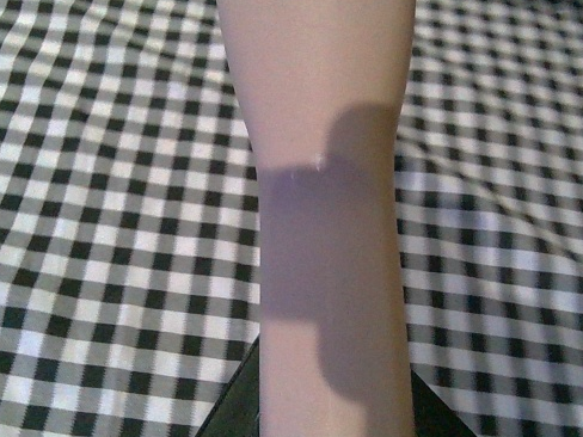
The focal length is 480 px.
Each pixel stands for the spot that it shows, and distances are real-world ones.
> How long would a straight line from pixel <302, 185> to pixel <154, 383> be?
Around 160 mm.
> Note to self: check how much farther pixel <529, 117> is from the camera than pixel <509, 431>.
Approximately 111 mm.
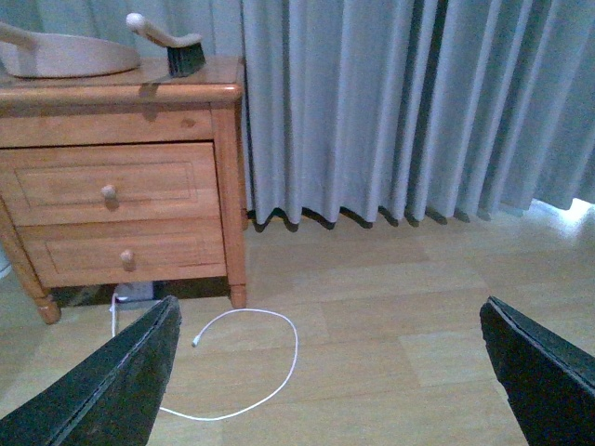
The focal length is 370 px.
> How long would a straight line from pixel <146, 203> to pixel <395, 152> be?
Around 670 mm.
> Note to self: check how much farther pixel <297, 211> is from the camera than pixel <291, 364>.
Approximately 308 mm.
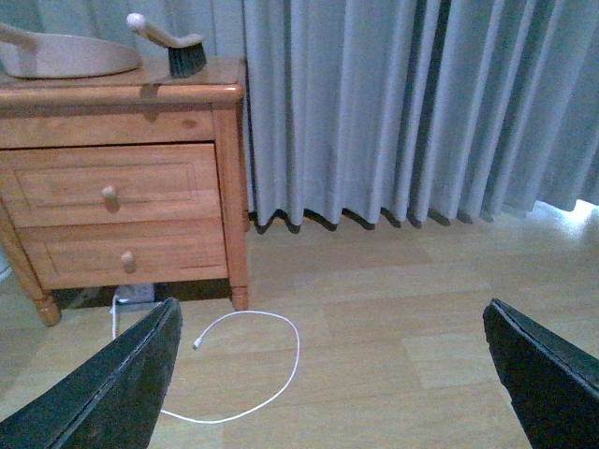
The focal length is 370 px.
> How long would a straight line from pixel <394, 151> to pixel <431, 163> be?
Around 108 mm.
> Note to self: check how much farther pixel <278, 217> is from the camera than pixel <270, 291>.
Approximately 295 mm.
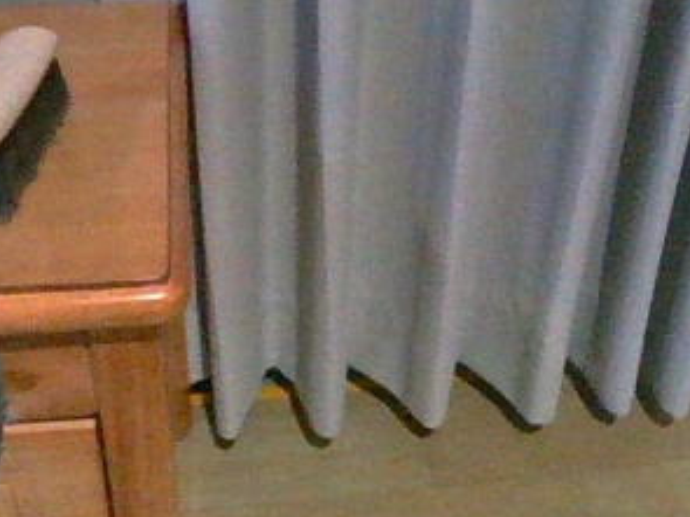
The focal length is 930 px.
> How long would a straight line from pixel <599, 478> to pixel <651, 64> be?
Around 483 mm.
